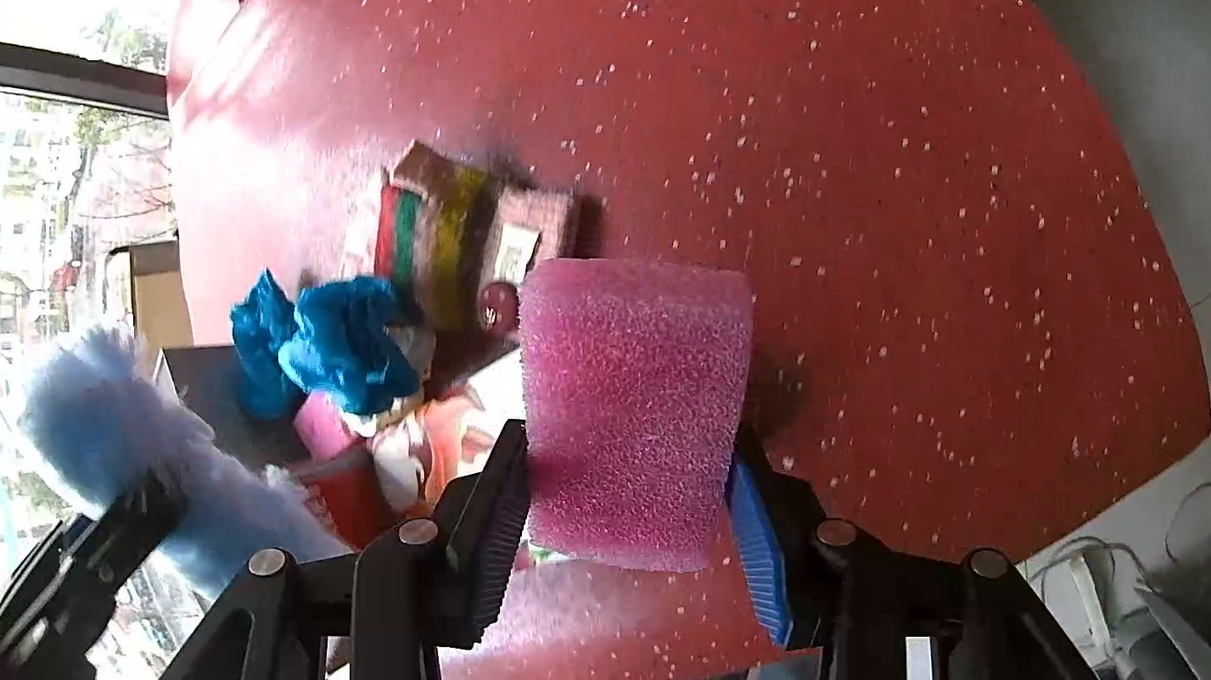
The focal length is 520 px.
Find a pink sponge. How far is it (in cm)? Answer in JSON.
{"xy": [634, 352], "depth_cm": 9.8}
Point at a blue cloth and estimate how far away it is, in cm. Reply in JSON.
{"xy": [342, 352], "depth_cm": 22.3}
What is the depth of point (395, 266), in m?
0.261
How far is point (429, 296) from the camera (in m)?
0.267
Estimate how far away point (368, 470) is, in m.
0.240
